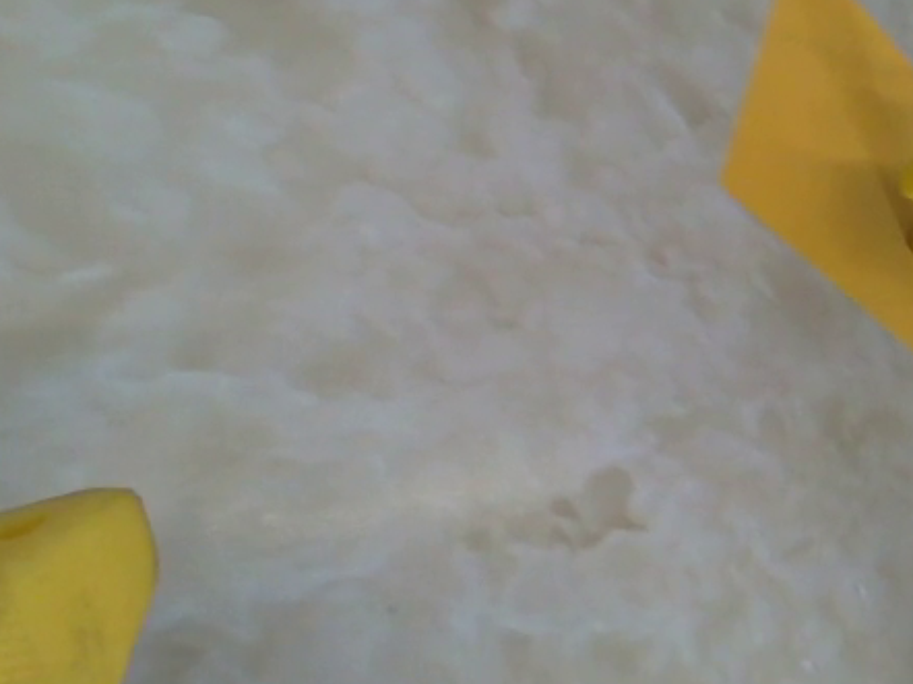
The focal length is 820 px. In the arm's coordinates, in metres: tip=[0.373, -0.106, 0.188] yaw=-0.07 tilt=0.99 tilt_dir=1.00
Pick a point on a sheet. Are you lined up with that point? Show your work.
Sheet: pixel (833, 139)
Where the gripper would land if lowered vertically: (188, 543)
Offset right in the picture ≈ 0.311 m
Offset up in the picture ≈ 0.220 m
Picture right, in the arm's axes = (cos(yaw), sin(yaw)) = (cos(-0.07), sin(-0.07)) = (0.998, -0.070)
Picture up, in the arm's axes = (-sin(yaw), cos(yaw)) = (0.070, 0.998)
Move = offset right × picture right + offset up × picture up = 0.311 × (0.998, -0.070) + 0.220 × (0.070, 0.998) = (0.326, 0.198) m
New position = tip + move = (0.373, -0.106) + (0.326, 0.198) = (0.699, 0.092) m
Distance to move = √(0.326² + 0.198²) = 0.381 m
Lined up (within 0.02 m)? 0.381 ≥ 0.02, so no
